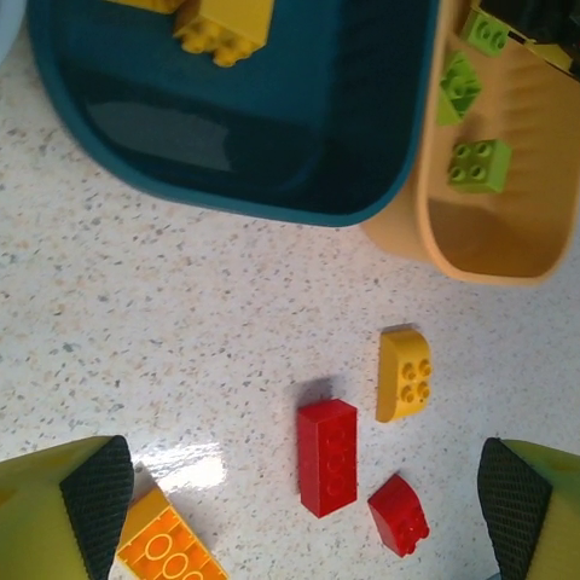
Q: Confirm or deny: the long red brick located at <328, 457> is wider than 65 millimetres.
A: No.
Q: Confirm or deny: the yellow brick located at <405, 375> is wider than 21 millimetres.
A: Yes.
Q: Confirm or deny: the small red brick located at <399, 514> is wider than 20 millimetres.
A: Yes.
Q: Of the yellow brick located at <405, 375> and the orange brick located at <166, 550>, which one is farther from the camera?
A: The yellow brick.
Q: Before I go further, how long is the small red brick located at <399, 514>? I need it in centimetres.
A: ~5.1 centimetres.
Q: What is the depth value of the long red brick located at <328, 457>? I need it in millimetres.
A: ~281 millimetres.
